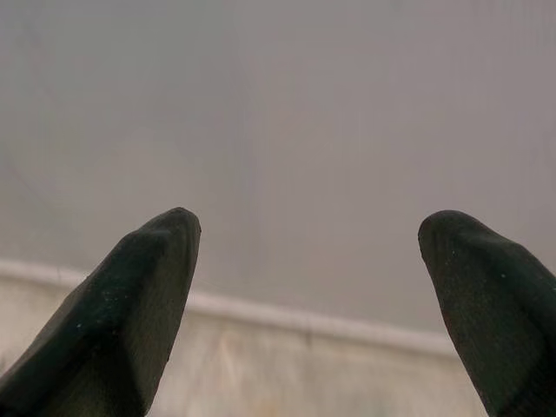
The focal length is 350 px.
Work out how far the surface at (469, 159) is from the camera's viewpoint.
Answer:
Estimated at 26.3cm.
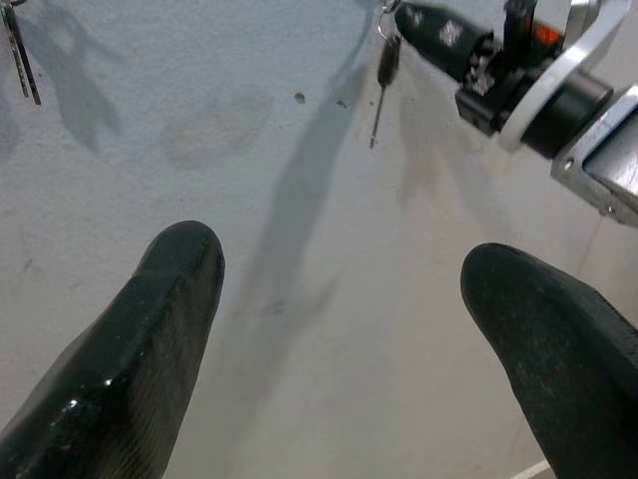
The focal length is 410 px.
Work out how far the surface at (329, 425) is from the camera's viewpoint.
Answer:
Estimated at 48.2cm.
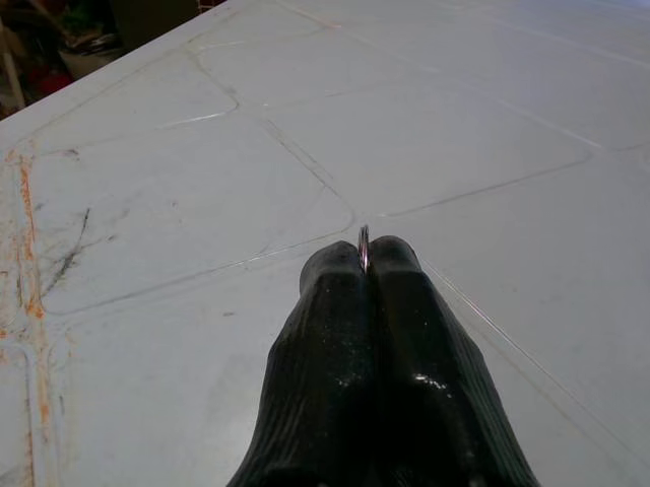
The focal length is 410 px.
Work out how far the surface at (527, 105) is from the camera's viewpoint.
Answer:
Estimated at 22.1cm.
